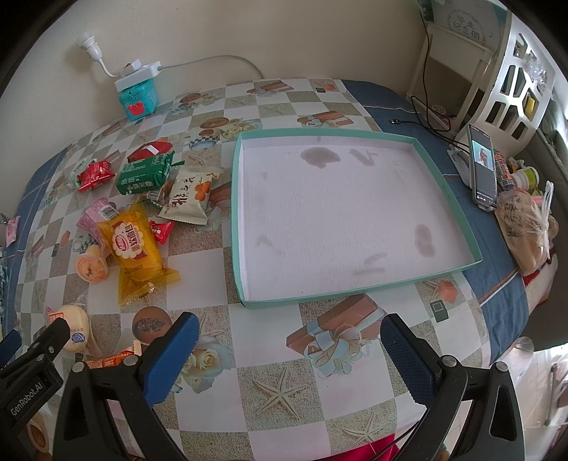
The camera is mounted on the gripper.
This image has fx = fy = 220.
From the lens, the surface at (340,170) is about 27.7 centimetres away.
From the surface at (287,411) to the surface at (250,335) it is 7.8 centimetres.
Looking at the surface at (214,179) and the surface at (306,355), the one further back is the surface at (214,179).
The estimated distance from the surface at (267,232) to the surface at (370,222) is 11.9 centimetres.
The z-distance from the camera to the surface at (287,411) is 15.1 centimetres.
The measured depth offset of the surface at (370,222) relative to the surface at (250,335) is 5.6 centimetres.
